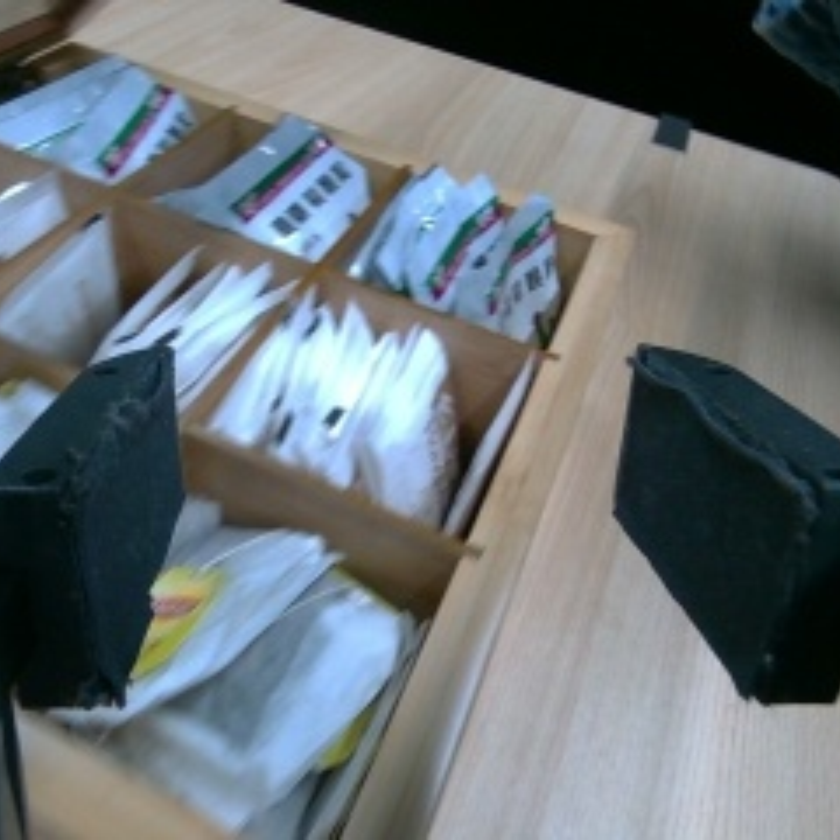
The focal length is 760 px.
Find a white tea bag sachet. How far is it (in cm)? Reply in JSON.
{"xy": [229, 743], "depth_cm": 13.4}
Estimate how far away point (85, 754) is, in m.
0.12
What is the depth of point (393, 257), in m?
0.23
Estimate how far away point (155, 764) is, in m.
0.13
